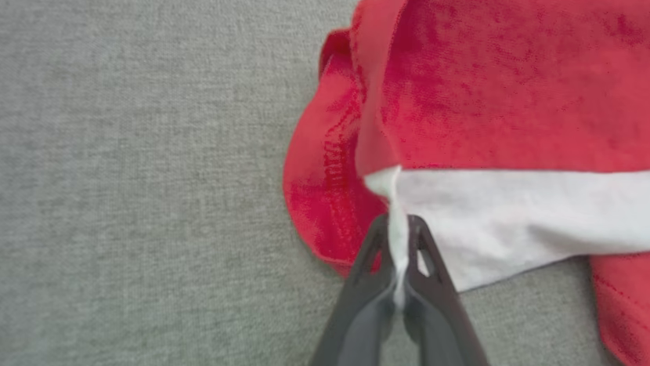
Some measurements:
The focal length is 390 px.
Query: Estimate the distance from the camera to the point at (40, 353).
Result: Close to 3.5 inches.
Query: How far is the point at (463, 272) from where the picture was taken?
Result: Approximately 4.2 inches.
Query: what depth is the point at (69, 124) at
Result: 4.7 inches or so.
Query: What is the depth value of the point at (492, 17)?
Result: 4.0 inches.
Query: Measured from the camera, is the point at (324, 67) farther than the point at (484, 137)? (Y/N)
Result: Y.
